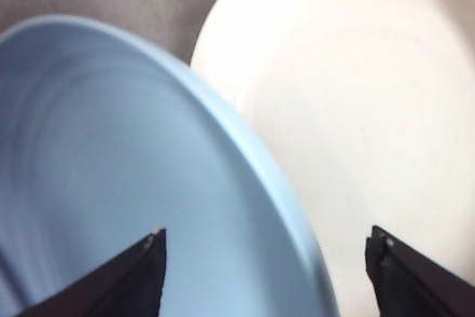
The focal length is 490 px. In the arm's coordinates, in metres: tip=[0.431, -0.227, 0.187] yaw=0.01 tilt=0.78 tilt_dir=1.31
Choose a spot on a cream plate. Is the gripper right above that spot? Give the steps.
Cream plate: at (421, 124)
Spot straight below the gripper: (230, 271)
Gap right in the image ~ 0.084 m
Gap up in the image ~ 0.064 m
Image right, in the arm's axes = (cos(yaw), sin(yaw)) = (cos(0.01), sin(0.01)) = (1.000, 0.010)
Image up, in the arm's axes = (-sin(yaw), cos(yaw)) = (-0.010, 1.000)
Move = gap right * image right + gap up * image up = 0.084 * (1.000, 0.010) + 0.064 * (-0.010, 1.000) = (0.083, 0.065) m
Target = tip + move = (0.431, -0.227) + (0.083, 0.065) = (0.514, -0.162) m
Length of the move = sqrt(0.083**2 + 0.065**2) = 0.105 m
Lined up (within 0.02 m)? 0.105 >= 0.02, so no
